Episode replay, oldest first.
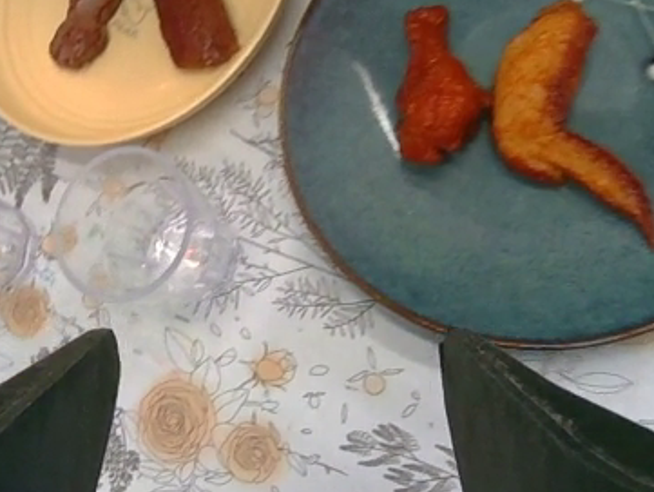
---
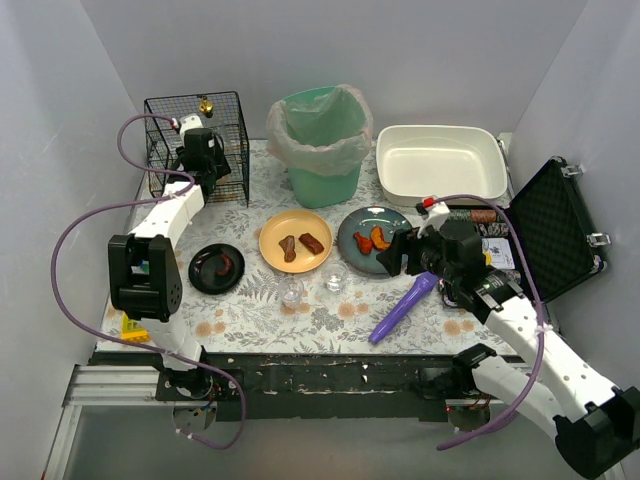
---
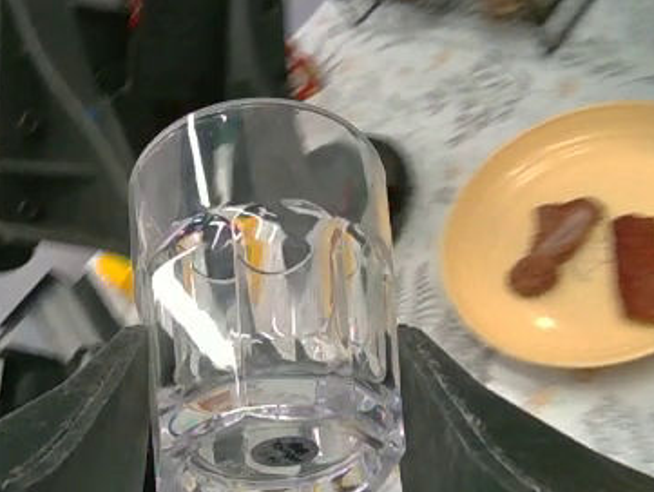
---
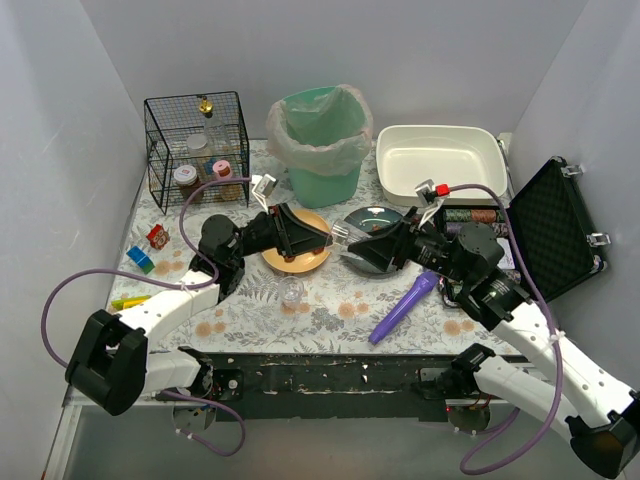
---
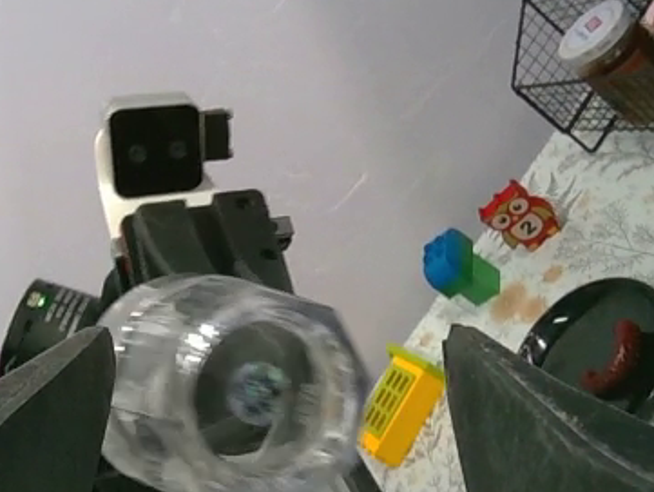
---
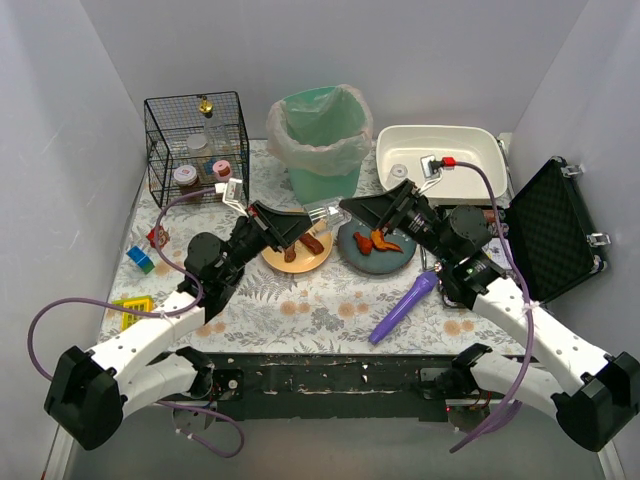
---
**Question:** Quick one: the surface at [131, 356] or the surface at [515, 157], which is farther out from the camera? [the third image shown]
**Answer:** surface at [515, 157]

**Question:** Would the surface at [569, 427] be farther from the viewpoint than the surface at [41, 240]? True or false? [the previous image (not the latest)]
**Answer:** false

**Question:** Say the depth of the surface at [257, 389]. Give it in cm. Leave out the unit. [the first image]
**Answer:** 32.5

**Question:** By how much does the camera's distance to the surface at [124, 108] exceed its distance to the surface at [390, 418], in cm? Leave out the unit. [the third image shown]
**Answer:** 13.4

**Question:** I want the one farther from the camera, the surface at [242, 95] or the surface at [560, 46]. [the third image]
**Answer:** surface at [560, 46]

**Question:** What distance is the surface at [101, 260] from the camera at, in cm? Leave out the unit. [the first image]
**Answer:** 34.9

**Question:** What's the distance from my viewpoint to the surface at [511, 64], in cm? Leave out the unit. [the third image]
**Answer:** 61.6

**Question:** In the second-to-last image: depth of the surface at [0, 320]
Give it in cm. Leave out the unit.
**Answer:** 74.9

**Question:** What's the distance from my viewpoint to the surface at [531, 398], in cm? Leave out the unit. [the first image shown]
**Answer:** 10.3

